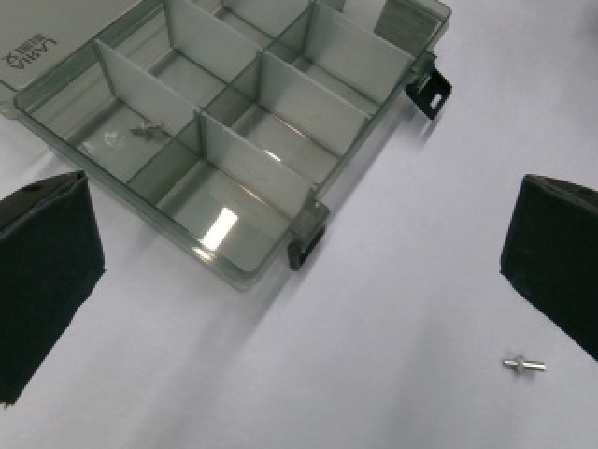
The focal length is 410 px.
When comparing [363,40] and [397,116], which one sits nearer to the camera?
[363,40]

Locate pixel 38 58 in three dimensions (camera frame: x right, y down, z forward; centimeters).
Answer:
(-13.4, -8.5, 20.1)

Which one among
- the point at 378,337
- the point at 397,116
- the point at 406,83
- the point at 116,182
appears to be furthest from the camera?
the point at 397,116

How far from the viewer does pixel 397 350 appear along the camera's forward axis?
19.8 cm

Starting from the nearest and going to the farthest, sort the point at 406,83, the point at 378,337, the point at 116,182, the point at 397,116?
1. the point at 116,182
2. the point at 378,337
3. the point at 406,83
4. the point at 397,116

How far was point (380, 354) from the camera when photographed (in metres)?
0.196

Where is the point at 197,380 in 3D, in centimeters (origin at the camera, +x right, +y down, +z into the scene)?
(-4.5, 6.9, 17.7)

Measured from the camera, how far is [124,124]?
21.7 cm

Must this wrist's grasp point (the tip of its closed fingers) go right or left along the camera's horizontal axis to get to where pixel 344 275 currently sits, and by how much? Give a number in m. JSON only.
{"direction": "right", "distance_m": 0.024}

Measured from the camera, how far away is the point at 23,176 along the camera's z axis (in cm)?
19.7

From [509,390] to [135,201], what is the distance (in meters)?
0.195

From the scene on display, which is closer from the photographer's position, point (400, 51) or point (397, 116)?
point (400, 51)

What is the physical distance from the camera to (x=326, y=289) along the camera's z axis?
20.3 cm

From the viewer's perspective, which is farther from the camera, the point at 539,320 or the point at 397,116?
the point at 397,116

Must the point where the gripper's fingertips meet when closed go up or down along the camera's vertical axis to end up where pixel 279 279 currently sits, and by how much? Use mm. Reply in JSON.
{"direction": "down", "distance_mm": 32}

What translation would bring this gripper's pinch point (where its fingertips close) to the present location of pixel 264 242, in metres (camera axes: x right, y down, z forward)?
(-0.017, 0.014, 0.098)

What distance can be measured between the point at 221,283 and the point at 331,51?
14.9cm

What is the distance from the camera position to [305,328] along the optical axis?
0.638 ft

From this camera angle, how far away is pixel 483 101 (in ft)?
0.880

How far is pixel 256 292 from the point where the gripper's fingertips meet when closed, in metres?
0.099

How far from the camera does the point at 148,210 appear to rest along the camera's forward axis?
0.161 meters

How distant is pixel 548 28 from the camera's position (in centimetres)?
30.7

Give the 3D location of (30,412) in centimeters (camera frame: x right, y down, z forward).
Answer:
(-11.1, 7.8, 16.1)

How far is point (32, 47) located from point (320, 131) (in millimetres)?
158

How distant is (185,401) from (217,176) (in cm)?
11.0

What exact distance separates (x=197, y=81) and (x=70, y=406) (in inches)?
7.05

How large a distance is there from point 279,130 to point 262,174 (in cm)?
5.1
